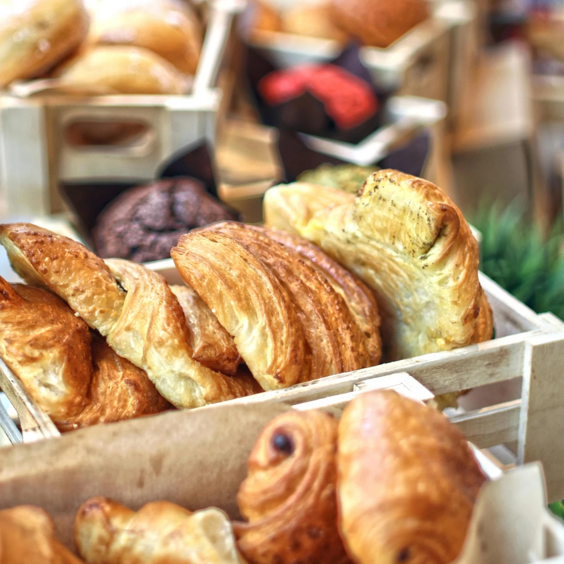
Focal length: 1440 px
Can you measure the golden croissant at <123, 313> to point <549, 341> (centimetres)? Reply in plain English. In the real scene, the golden croissant at <123, 313> and point <549, 341> are separated by 24.2 cm, point to point.
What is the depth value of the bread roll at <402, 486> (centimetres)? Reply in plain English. The bread roll at <402, 486> has a depth from the camera of 65.0 cm.
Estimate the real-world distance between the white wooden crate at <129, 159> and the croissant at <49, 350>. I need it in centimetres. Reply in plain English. The distance of the white wooden crate at <129, 159> from the croissant at <49, 350> is about 38.3 cm.
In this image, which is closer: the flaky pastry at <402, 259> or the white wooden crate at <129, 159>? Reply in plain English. Looking at the flaky pastry at <402, 259> and the white wooden crate at <129, 159>, what sits nearer the lens is the flaky pastry.
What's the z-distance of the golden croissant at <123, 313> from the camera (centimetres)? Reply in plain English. As far as I can tell, the golden croissant at <123, 313> is 78.7 cm from the camera.
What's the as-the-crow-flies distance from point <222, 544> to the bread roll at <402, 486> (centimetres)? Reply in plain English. Measured in 3D, the distance from point <222, 544> to the bread roll at <402, 486> is 9.3 cm.
